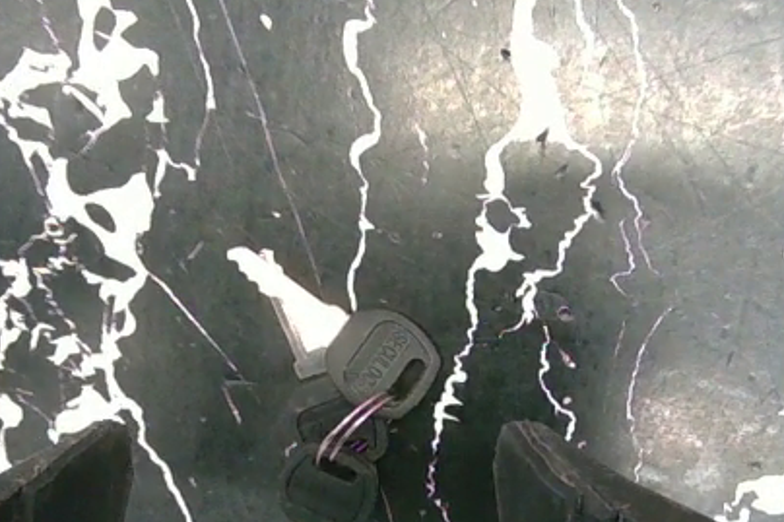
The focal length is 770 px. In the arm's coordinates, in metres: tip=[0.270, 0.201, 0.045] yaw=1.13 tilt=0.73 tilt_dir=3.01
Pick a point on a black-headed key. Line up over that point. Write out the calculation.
Black-headed key: at (379, 354)
Where the gripper would land: (332, 415)
Offset right in the image: about 0.008 m
Offset up in the image: about 0.011 m
Image right, in the arm's axes = (cos(yaw), sin(yaw)) = (cos(1.13), sin(1.13)) = (0.427, 0.904)
Image up, in the arm's axes = (-sin(yaw), cos(yaw)) = (-0.904, 0.427)
Move = offset right * image right + offset up * image up = 0.008 * (0.427, 0.904) + 0.011 * (-0.904, 0.427) = (-0.007, 0.012) m
Target = tip + move = (0.270, 0.201) + (-0.007, 0.012) = (0.263, 0.213) m
Length of the move = sqrt((-0.007)^2 + 0.012^2) = 0.014 m
Already lined up (within 0.02 m)? 0.014 < 0.02, so yes
